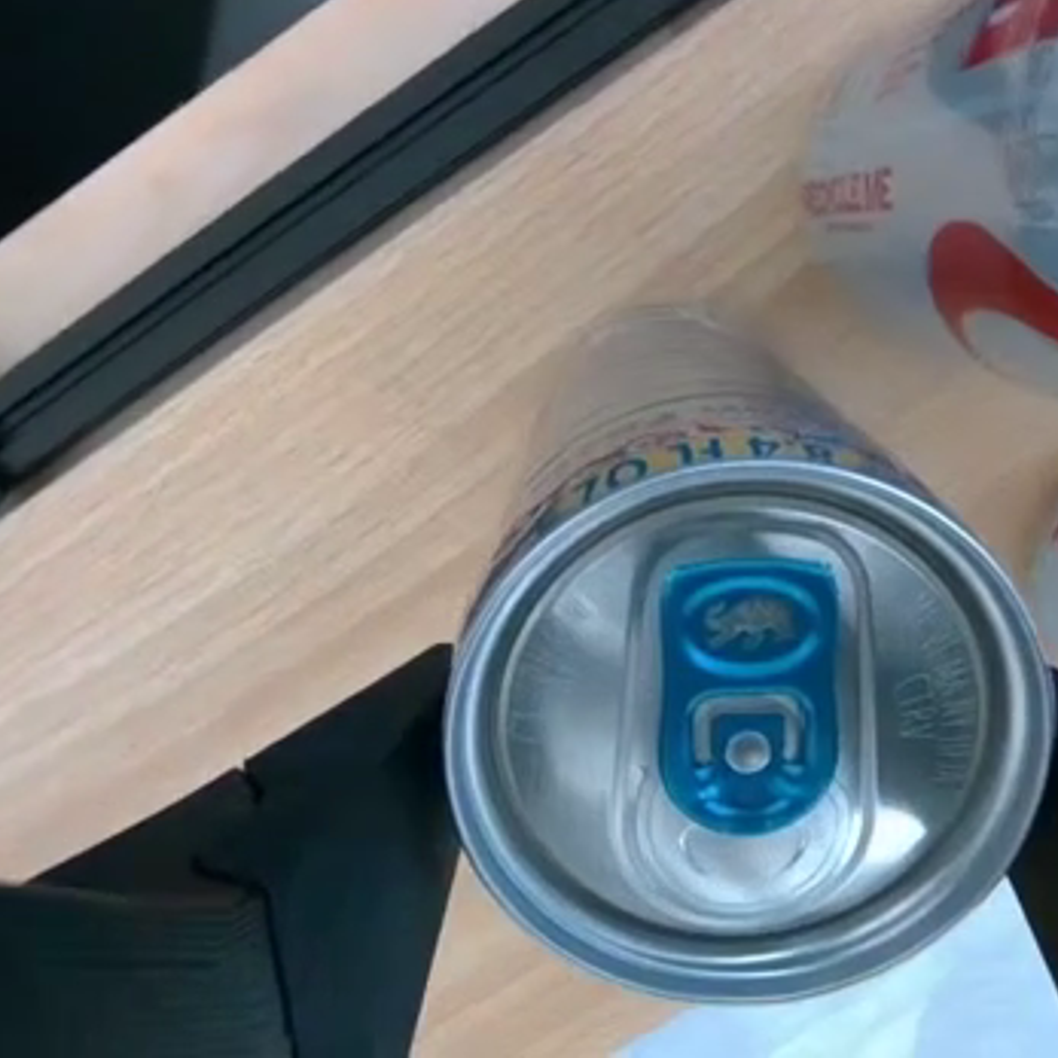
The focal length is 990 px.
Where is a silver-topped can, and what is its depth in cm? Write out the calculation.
Position in the image: (754, 711)
Opposite edges: (485, 582), (1038, 792)
Apparent span = sqrt((1038 - 485)^2 + (792 - 582)^2) = 592 px
Actual span: about 4.8 cm
Depth = focal length * actual span / apparent span = 990 * 4.8 / 592 = 8.0 cm
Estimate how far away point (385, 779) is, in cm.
7.7
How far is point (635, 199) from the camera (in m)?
0.194
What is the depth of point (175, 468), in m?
0.197
